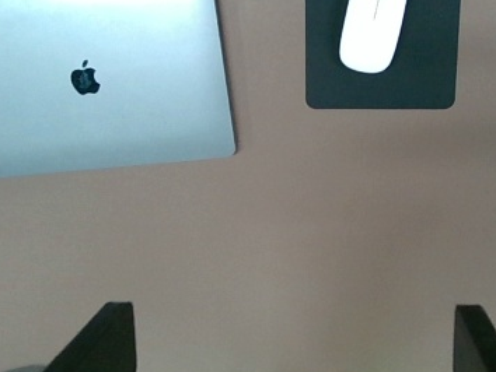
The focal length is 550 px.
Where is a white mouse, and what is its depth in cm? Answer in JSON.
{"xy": [376, 17], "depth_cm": 55.3}
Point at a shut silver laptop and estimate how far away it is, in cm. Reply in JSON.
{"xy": [87, 86], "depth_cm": 58.4}
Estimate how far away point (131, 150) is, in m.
0.605
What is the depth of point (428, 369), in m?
0.693
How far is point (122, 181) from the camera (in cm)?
62.0
